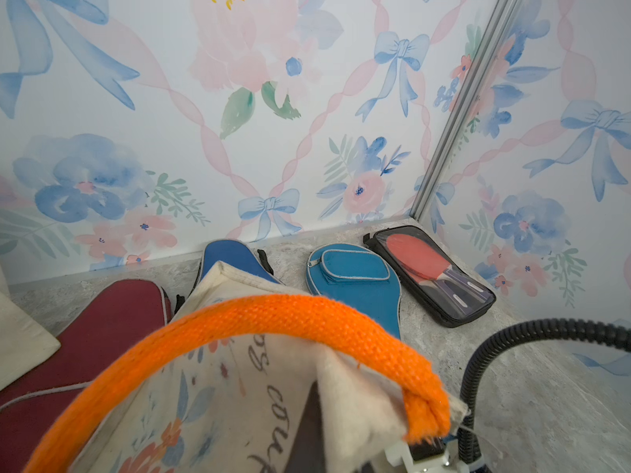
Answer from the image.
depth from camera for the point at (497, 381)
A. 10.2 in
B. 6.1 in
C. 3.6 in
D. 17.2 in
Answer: D
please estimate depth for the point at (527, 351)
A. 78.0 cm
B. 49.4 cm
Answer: B
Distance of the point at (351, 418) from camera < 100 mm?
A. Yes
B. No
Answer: A
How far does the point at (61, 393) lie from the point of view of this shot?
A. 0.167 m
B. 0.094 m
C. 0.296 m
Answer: C
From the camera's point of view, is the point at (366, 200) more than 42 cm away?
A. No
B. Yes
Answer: B
